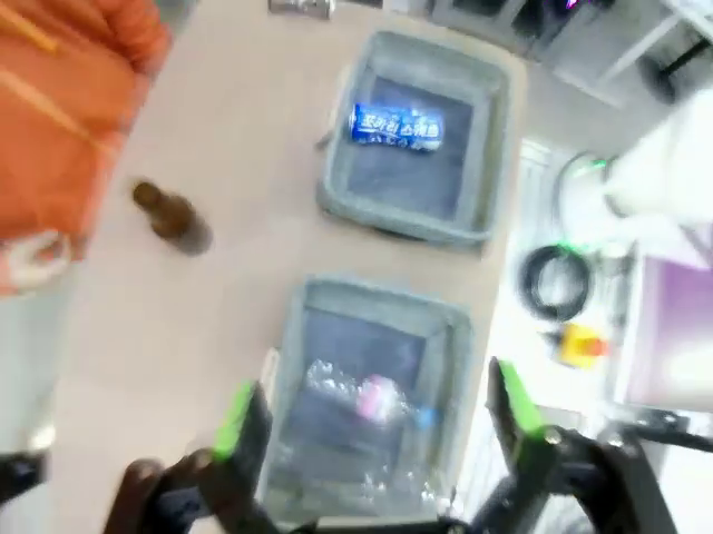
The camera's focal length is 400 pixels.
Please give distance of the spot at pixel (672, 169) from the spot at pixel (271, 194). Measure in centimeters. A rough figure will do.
56 centimeters

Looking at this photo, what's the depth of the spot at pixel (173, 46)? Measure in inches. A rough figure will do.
That's 22 inches.

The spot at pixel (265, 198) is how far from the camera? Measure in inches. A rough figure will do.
The spot at pixel (265, 198) sits about 21 inches away.

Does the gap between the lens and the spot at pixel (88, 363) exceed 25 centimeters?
Yes.

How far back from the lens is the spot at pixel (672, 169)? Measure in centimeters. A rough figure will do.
Approximately 42 centimeters.

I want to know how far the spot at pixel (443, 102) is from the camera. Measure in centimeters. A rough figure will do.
Depth: 58 centimeters.

